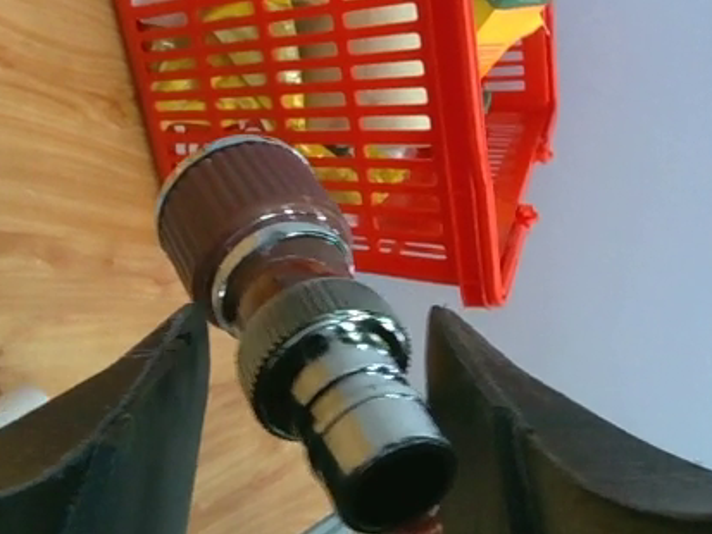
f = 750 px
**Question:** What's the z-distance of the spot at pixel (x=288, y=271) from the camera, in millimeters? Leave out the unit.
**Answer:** 126

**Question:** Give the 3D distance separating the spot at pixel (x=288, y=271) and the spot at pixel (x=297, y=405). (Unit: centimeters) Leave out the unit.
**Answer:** 3

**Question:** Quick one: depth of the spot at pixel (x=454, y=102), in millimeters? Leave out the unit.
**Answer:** 390

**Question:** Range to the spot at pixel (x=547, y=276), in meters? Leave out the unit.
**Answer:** 0.85

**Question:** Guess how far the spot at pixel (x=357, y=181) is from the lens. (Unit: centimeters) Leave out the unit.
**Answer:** 45

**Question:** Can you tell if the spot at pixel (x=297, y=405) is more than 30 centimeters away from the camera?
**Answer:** No.

